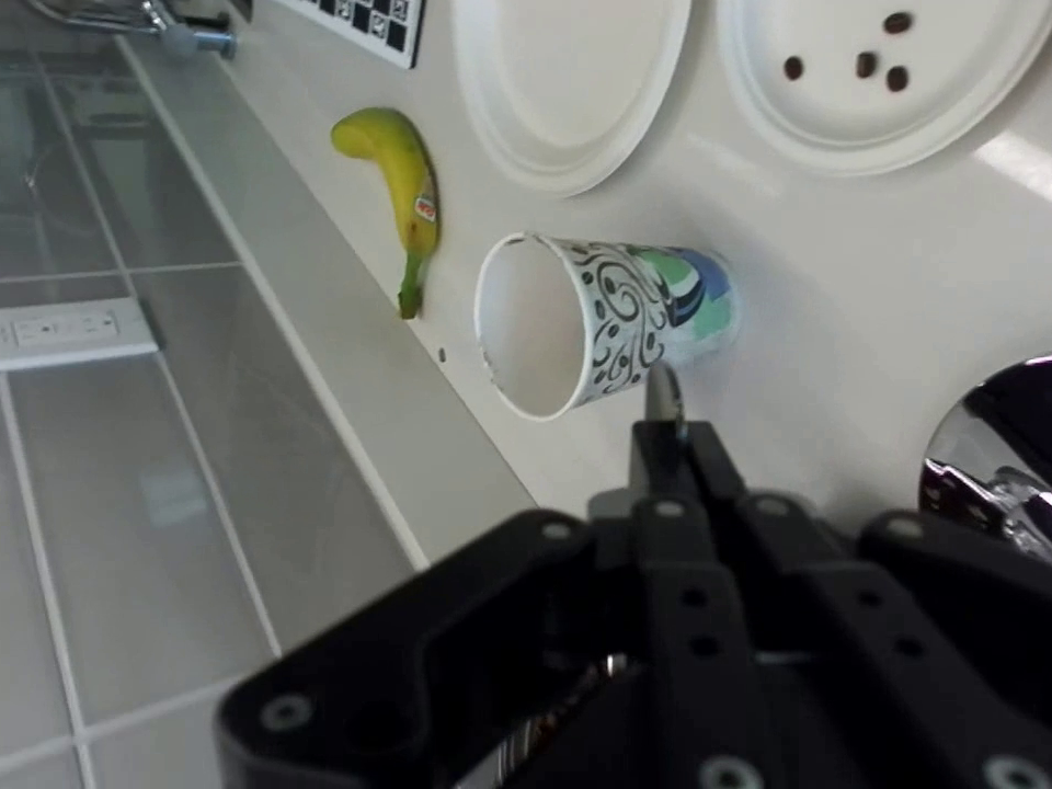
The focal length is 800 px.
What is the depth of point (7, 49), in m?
0.938
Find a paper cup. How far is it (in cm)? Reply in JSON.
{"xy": [593, 308], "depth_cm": 33.7}
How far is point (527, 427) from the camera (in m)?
0.581
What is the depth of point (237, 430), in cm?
58.2
